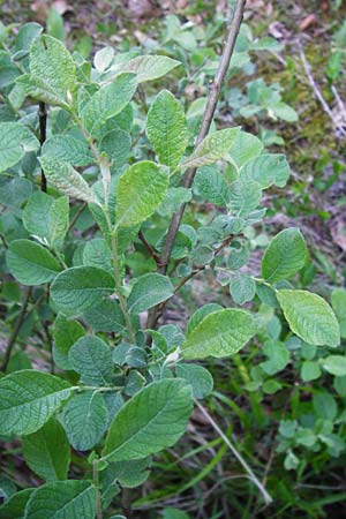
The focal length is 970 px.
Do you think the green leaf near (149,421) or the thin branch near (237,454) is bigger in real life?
the thin branch
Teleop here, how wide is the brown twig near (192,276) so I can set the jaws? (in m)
0.003 metres
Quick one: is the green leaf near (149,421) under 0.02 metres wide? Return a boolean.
false
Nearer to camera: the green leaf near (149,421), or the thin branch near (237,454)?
the green leaf
